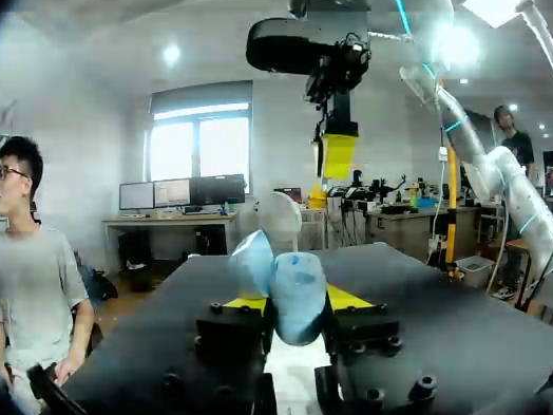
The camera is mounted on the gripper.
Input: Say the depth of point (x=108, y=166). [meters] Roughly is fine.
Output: 2.24 meters.
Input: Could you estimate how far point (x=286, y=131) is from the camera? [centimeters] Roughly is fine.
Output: 284 centimeters.
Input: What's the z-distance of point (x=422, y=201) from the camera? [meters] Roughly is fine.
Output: 1.73 meters.
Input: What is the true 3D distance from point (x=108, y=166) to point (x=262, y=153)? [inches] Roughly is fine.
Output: 83 inches.
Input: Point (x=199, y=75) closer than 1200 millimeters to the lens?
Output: No.
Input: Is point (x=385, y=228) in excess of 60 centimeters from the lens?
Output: Yes.
